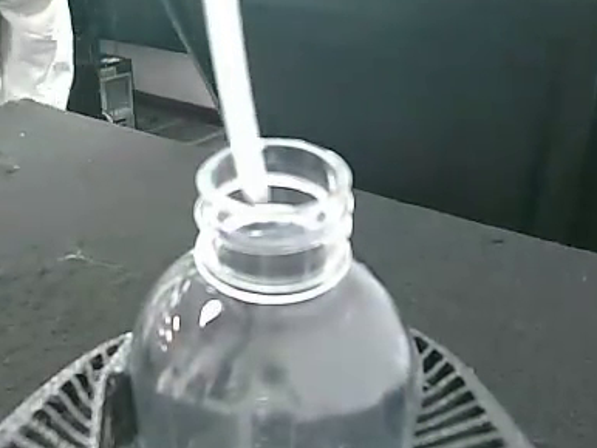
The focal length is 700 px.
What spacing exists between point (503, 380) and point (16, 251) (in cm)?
32.7

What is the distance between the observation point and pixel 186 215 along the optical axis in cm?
53.1

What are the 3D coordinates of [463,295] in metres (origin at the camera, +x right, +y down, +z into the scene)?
(0.098, 0.043, 0.432)

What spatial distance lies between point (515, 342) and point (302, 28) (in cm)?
40.9

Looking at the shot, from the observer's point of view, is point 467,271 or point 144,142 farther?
point 144,142

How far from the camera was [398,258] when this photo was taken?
47.3 centimetres

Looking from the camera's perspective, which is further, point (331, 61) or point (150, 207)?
point (331, 61)

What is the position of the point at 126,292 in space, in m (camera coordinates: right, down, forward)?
(-0.108, 0.043, 0.431)

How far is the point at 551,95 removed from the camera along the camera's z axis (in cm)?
65.5

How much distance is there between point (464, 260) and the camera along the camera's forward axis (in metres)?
0.47

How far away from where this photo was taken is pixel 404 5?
627 millimetres

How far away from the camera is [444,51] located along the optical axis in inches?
25.62

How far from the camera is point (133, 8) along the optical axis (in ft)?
7.89

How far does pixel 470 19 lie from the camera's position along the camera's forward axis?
24.34 inches

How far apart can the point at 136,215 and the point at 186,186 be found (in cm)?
6.3

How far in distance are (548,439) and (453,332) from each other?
84 mm

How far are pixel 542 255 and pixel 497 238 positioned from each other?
0.03 meters

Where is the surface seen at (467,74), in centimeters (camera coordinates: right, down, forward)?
(15.4, -13.7, 66.2)

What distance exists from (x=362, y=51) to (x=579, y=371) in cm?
40.3

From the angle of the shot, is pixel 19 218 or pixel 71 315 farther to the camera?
pixel 19 218

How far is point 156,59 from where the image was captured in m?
2.79

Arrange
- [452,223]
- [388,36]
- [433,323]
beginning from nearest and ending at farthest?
[433,323] → [452,223] → [388,36]

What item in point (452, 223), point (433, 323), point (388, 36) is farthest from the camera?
point (388, 36)
